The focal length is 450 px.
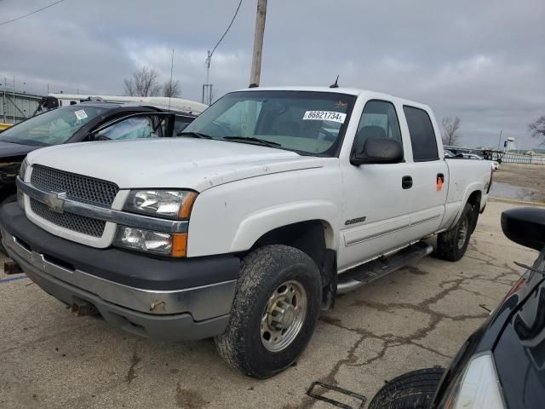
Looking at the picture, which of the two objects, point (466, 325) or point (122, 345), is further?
point (466, 325)

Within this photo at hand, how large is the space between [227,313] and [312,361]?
3.39 ft

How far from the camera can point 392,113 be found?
4.16 metres

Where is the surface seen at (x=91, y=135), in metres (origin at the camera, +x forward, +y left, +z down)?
(5.00, 2.03, -0.78)

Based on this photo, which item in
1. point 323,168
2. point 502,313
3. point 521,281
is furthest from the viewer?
point 323,168

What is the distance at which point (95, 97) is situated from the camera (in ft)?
37.9

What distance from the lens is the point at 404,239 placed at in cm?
429

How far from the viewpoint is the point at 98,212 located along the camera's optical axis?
2355 millimetres

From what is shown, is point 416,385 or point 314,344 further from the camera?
point 314,344

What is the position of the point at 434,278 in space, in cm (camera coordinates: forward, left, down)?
(537, -195, 89)

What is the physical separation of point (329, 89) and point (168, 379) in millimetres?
2558

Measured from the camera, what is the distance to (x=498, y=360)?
1193 mm

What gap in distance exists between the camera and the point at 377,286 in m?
4.85

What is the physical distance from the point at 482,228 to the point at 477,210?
3.46m

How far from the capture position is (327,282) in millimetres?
3236

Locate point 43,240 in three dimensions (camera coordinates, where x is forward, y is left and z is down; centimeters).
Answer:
(259, 134, 21)

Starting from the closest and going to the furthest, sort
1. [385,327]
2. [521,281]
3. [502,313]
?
1. [502,313]
2. [521,281]
3. [385,327]

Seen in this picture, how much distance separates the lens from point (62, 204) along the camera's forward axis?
254 centimetres

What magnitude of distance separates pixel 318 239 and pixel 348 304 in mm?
1353

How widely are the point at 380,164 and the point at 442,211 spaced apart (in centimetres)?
165

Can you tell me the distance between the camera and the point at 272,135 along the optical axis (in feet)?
11.7

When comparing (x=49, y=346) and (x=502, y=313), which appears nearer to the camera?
(x=502, y=313)

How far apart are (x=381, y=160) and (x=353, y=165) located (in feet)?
0.70
